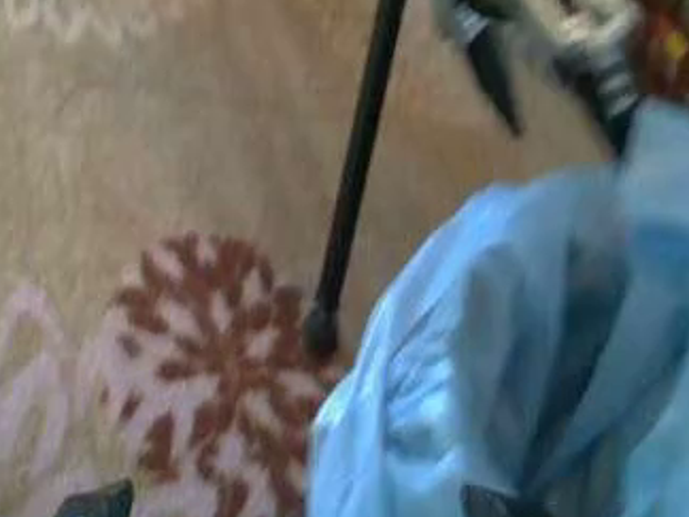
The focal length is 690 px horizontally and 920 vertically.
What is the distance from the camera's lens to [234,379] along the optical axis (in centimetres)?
55.9

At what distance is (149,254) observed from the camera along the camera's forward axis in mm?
581

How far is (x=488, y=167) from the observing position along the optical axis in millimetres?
900

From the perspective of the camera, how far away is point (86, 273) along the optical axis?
53.8cm

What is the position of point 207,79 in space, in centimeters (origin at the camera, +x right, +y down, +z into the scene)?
(-14.9, -14.4, 73.7)

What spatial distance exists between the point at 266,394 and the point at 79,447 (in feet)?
0.524

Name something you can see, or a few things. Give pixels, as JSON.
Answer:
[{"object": "bag", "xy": [568, 369]}]

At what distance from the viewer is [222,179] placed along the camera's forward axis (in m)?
0.671

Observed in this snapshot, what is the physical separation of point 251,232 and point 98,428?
22.3cm

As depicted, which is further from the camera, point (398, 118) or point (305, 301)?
point (398, 118)

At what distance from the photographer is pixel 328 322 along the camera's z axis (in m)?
0.612

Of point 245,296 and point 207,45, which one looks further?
point 207,45

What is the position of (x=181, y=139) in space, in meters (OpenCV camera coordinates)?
(-0.161, -0.088, 0.672)

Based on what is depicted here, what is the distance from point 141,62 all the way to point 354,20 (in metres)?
0.340

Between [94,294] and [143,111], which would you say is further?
[143,111]

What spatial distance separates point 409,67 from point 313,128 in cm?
21.8

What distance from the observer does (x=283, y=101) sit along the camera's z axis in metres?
0.780

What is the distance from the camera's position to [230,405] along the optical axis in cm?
54.5
